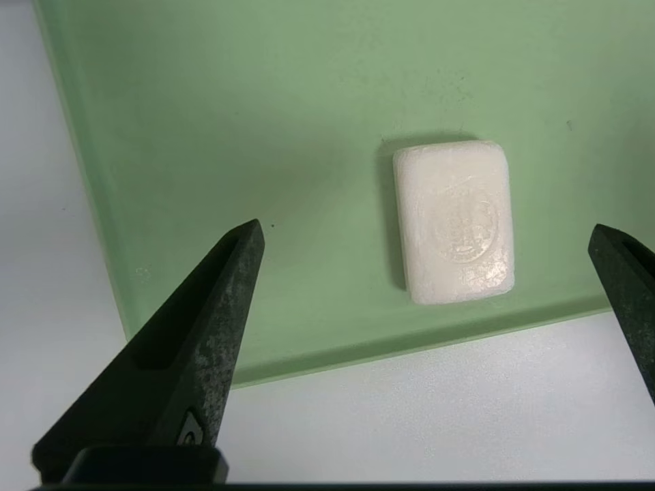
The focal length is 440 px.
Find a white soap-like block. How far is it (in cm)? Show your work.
Position in the image: (455, 222)
Endpoints: (448, 142), (464, 301)
Size in pixels = sqrt((464 - 448)^2 + (301 - 142)^2) = 160 px
Real size ≈ 8.6 cm
Depth = focal length * real size / size in pixels = 440 * 8.6 / 160 = 23.6 cm
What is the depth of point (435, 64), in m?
0.250
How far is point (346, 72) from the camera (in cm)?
24.6
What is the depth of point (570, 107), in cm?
26.1
